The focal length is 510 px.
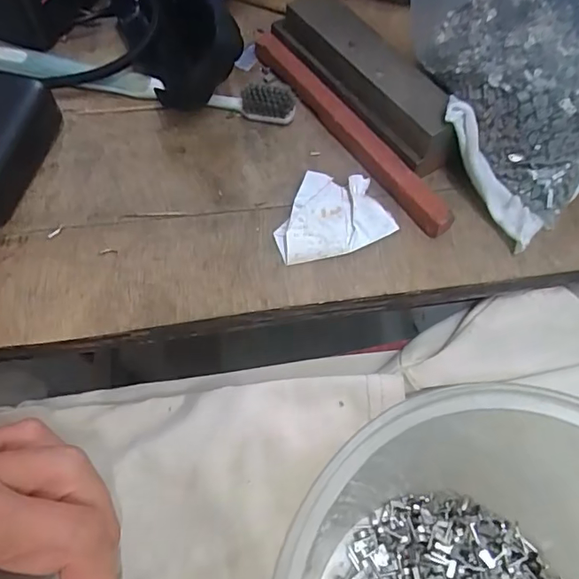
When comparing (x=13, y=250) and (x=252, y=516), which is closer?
(x=252, y=516)

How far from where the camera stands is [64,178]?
0.788 feet

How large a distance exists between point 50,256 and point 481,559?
215mm

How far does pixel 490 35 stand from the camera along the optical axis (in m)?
0.251

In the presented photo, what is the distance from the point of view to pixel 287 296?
8.59 inches

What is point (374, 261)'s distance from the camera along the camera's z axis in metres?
0.228

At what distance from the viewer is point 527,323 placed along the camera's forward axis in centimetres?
24.4

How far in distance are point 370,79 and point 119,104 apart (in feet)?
0.424

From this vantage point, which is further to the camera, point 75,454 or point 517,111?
point 517,111

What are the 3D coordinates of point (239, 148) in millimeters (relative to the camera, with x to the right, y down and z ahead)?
(-25, -71, 258)

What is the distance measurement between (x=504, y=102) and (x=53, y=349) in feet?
0.703

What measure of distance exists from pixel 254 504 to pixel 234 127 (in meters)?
0.180

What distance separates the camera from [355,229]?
0.752 feet

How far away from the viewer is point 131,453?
0.681ft

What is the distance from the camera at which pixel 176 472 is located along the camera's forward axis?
0.665 feet

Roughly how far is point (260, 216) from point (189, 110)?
0.237ft

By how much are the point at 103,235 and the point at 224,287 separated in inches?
2.37

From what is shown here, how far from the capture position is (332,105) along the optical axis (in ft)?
0.845

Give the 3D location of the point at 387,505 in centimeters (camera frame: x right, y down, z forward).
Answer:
(4.0, 8.9, 20.9)

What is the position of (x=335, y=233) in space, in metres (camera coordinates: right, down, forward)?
(0.021, -0.025, 0.227)

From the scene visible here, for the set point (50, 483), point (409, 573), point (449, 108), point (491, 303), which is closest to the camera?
point (50, 483)

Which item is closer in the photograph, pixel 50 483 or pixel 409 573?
pixel 50 483

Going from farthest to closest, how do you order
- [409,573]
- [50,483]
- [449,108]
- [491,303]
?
[491,303]
[449,108]
[409,573]
[50,483]
